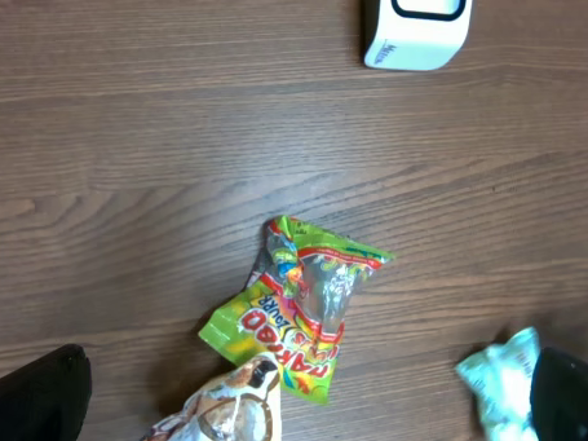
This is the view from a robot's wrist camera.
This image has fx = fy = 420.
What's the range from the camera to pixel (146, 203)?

approx. 39.2 cm

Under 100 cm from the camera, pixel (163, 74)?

yep

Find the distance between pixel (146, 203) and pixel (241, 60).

approx. 16.6 cm

